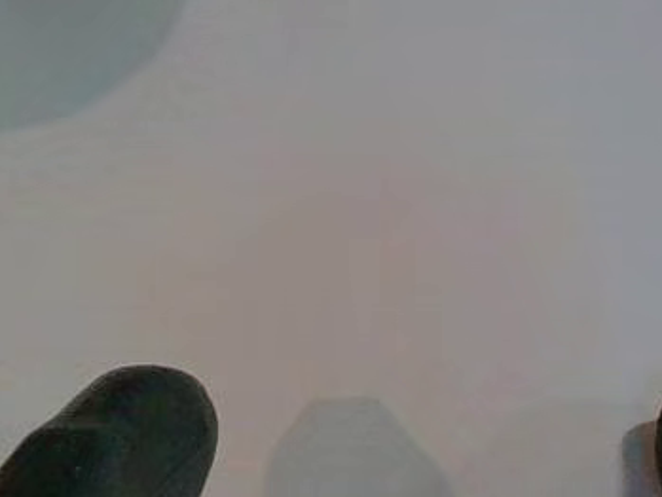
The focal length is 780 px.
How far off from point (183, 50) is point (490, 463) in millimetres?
162

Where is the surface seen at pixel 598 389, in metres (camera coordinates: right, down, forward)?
(0.040, 0.021, 0.111)

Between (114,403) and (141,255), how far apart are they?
8.2 cm

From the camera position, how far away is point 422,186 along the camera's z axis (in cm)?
15.5

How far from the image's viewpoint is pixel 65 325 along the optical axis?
15.5 centimetres

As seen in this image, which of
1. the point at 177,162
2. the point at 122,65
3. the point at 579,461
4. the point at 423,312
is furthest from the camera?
the point at 122,65

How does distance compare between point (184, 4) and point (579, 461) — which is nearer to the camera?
point (579, 461)

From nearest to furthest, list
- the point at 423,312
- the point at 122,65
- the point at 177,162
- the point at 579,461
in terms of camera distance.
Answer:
the point at 579,461 < the point at 423,312 < the point at 177,162 < the point at 122,65

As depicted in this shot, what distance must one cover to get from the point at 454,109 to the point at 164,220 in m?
0.07

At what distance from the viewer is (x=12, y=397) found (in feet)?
0.47

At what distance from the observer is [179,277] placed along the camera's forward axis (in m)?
0.16

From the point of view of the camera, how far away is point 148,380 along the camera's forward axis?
3.72 inches

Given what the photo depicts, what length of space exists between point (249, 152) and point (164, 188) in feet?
0.07

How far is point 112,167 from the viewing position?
19.4 centimetres

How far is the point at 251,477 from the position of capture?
118 millimetres

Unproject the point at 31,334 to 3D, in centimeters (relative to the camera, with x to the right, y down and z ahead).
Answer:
(-5.9, 1.7, 15.6)

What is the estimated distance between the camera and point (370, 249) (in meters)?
0.15

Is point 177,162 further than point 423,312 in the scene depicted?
Yes

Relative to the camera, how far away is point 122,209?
18.0 centimetres

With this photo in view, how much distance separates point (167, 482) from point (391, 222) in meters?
0.08

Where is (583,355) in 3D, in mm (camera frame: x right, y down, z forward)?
(39, 17, 116)

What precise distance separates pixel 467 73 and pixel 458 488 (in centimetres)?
10.5

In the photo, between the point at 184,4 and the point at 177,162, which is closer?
the point at 177,162
